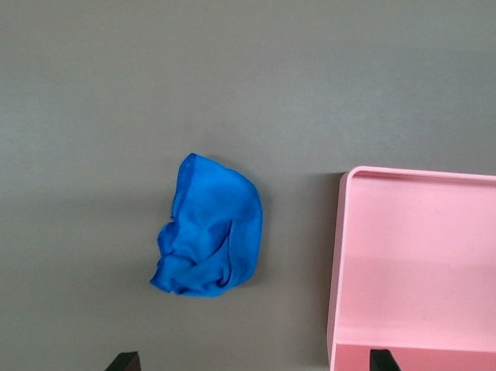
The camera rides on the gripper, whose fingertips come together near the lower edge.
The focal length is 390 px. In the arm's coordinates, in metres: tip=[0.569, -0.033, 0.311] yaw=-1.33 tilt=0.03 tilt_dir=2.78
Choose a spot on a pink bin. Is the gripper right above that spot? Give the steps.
Pink bin: pixel (465, 273)
Where the gripper would land: (273, 227)
Gap right in the picture ≈ 0.242 m
Gap up in the picture ≈ -0.060 m
Picture right, in the arm's axes = (cos(yaw), sin(yaw)) = (cos(-1.33), sin(-1.33)) = (0.238, -0.971)
Picture up, in the arm's axes = (-sin(yaw), cos(yaw)) = (0.971, 0.238)
Move = gap right × picture right + gap up × picture up = 0.242 × (0.238, -0.971) + (-0.060) × (0.971, 0.238) = (-0.001, -0.249) m
Goal = tip + move = (0.569, -0.033) + (-0.001, -0.249) = (0.568, -0.282) m
Length of the move = √((-0.001)² + (-0.249)²) = 0.249 m
Lined up (within 0.02 m)? 0.249 ≥ 0.02, so no
